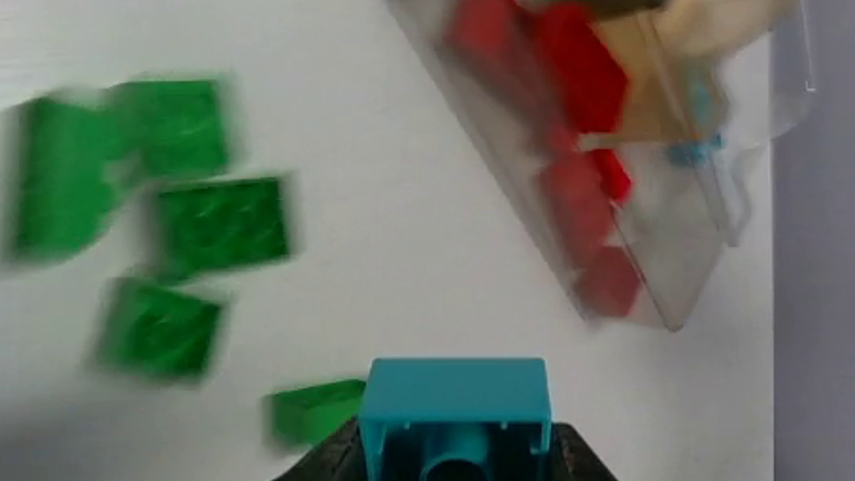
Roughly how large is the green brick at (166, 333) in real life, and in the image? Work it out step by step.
Real size ~ 3.4 cm
Endpoints: (108, 319), (214, 345)
Size in pixels = sqrt((214 - 108)**2 + (345 - 319)**2) = 109 px
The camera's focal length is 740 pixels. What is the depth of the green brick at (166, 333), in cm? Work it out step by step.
Distance from the camera = focal length * real size / size in pixels = 740 * 3.4 / 109 = 23.1 cm
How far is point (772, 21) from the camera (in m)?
0.448
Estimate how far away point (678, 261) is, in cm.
43.8
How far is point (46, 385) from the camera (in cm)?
23.9
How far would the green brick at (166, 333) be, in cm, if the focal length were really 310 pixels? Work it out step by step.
Distance from the camera = focal length * real size / size in pixels = 310 * 3.4 / 109 = 9.7 cm
